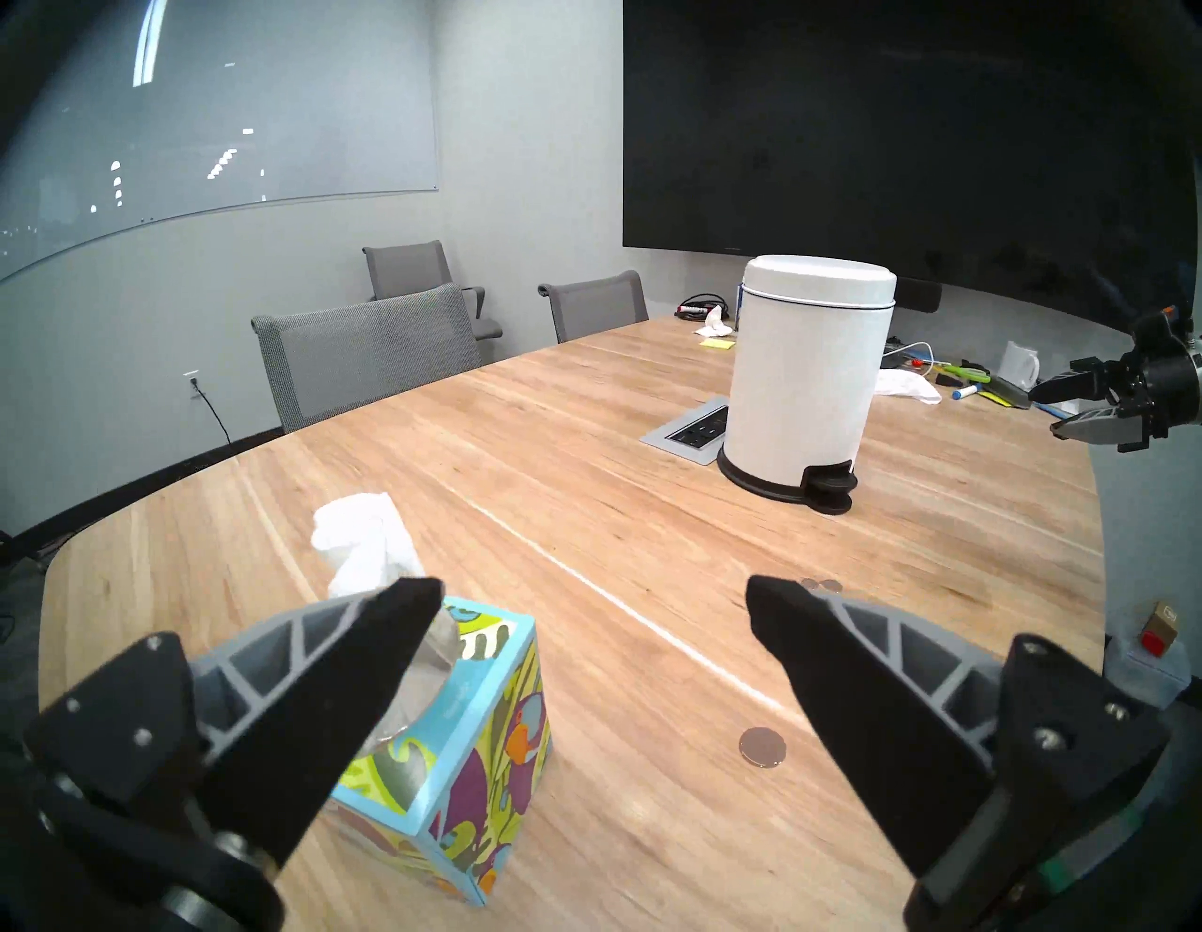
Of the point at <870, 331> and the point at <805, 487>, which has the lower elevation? The point at <805, 487>.
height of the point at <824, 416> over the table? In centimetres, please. 11.2 cm.
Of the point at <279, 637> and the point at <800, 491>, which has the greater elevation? The point at <279, 637>.
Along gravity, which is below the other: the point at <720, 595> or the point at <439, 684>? The point at <720, 595>.
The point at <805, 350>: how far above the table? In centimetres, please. 18.4 cm.
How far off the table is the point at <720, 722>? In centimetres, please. 0.0 cm.
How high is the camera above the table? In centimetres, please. 31.2 cm.
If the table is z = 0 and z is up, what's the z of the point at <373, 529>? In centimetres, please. 21.1 cm.
